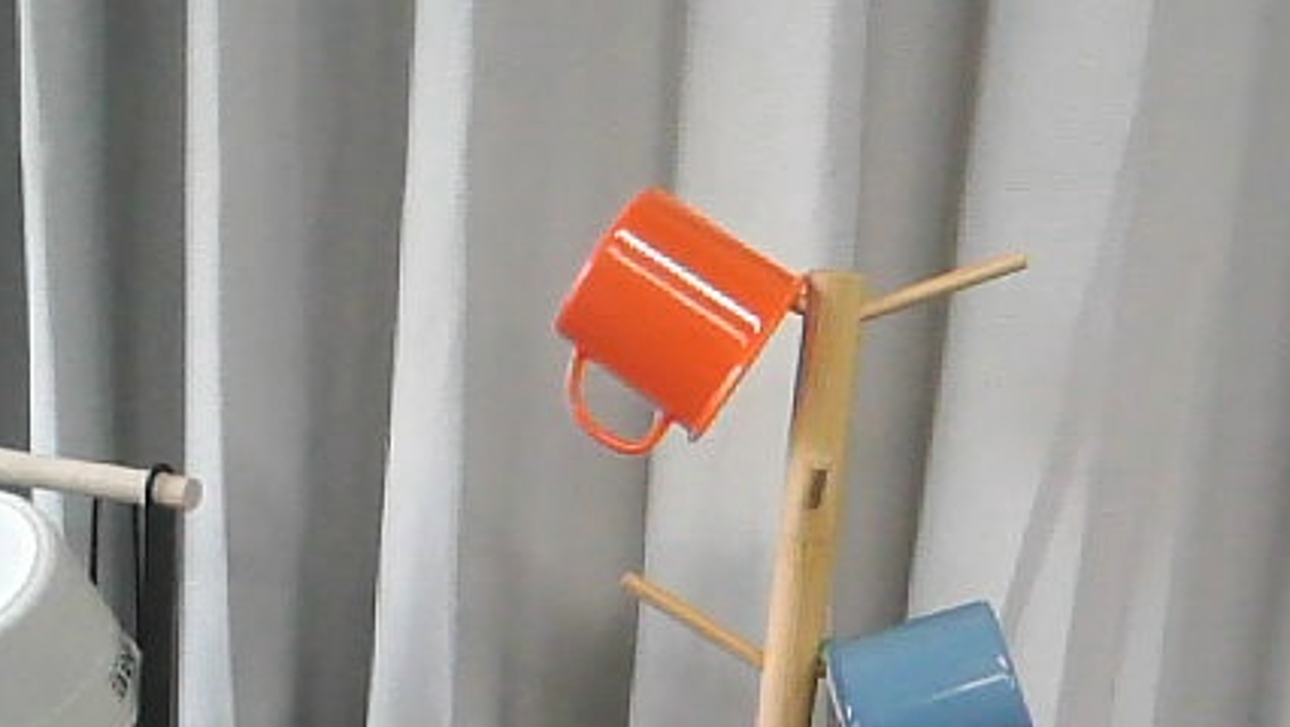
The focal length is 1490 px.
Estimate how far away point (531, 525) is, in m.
0.75
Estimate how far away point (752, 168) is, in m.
0.68
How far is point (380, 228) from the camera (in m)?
0.75
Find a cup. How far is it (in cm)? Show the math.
Location: (670, 307)
Edge pixels: (576, 281), (738, 382)
Span in pixels = √((738 − 576)² + (382 − 281)²) = 191 px
Real span ≈ 6.8 cm
Depth = focal length × real span ÷ span in pixels = 1490 × 6.8 ÷ 191 = 53.0 cm
